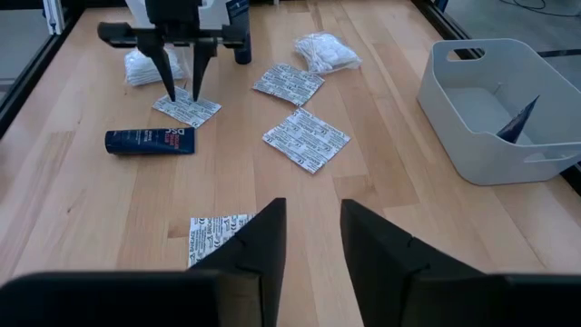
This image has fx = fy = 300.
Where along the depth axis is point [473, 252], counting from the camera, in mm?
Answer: 301
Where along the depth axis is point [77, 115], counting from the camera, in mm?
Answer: 416
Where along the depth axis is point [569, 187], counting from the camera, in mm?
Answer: 355
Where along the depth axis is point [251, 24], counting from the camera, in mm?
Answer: 587
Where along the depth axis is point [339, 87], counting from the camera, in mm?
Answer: 465
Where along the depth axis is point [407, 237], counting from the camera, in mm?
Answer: 75
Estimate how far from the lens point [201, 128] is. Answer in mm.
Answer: 404
